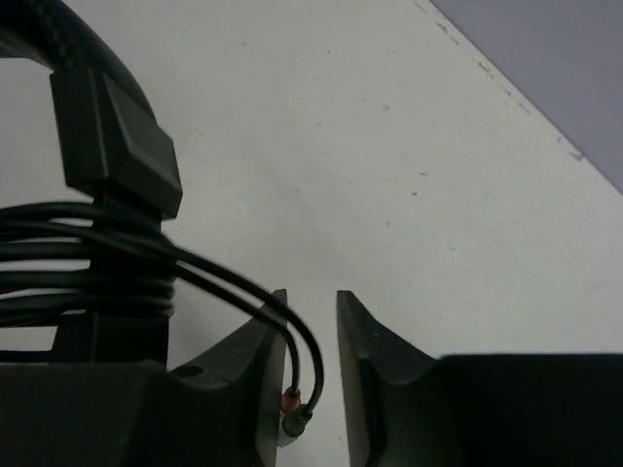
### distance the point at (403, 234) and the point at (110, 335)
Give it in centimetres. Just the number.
34.4

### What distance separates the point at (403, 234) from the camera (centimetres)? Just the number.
39.8

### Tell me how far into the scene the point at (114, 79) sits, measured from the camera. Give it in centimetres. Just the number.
8.4

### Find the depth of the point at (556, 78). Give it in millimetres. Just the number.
428

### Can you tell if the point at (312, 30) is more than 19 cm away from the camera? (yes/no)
yes

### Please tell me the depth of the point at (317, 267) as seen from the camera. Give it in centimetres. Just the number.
37.7

